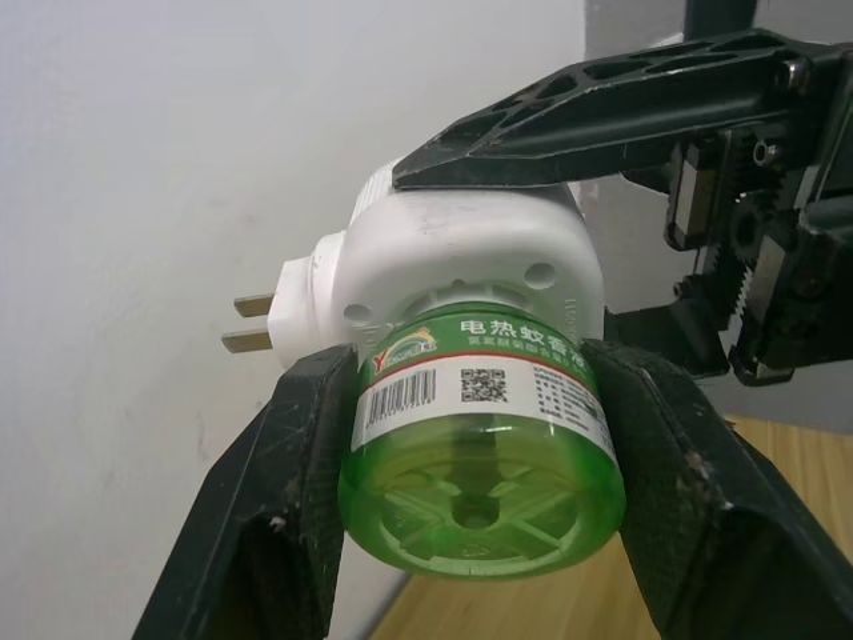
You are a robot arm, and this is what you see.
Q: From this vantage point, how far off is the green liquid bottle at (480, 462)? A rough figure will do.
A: About 7 centimeters
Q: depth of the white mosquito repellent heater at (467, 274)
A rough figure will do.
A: About 9 centimeters
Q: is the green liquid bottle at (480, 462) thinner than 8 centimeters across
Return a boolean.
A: True
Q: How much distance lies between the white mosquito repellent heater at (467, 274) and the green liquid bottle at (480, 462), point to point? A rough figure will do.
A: About 4 centimeters
